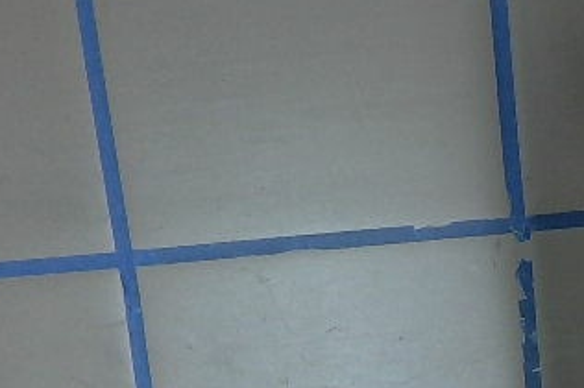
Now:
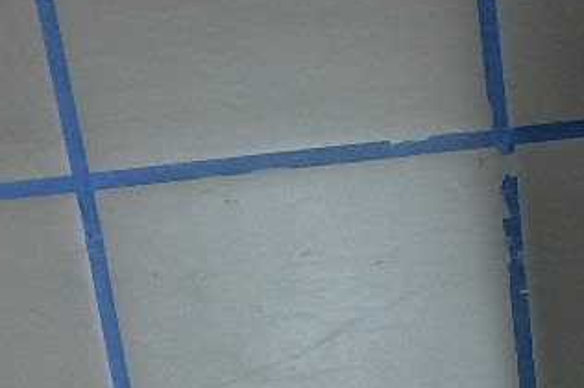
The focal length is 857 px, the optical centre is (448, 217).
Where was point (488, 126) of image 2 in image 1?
[506, 214]
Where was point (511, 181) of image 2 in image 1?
[526, 266]
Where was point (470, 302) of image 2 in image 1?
[486, 378]
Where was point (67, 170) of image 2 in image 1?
[111, 248]
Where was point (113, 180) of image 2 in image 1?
[155, 257]
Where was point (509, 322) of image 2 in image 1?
out of view
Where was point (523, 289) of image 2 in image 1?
[537, 367]
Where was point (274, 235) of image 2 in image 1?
[303, 312]
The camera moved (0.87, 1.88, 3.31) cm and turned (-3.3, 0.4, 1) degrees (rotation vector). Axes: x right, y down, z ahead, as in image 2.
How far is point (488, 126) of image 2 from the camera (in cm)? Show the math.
Match in image 1: (506, 214)
Lens distortion: small
Corrected for the turn = (506, 214) rotated by (3.3, -0.4, -1) degrees = (500, 164)
Disparity in y = 164 − 126 = 38 px
Pixels from centre = 164 − 217 = -53 px
Depth = (focal length × move down − pixels from centre × move ahead) / disparity = (857 × 1.88 − (-53) × 3.31) / 38 = (1611.16 − (-175.43)) / 38 = 1786.59 / 38 = 47.0 cm
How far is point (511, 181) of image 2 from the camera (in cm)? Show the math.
Match in image 1: (526, 266)
Lens distortion: small
Corrected for the turn = (526, 266) rotated by (3.3, -0.4, -1) degrees = (520, 215)
Disparity in y = 215 − 181 = 34 px
Pixels from centre = 215 − 217 = -2 px
Depth = (focal length × move down − pixels from centre × move ahead) / disparity = (857 × 1.88 − (-2) × 3.31) / 34 = (1611.16 − (-6.62)) / 34 = 1617.78 / 34 = 47.6 cm
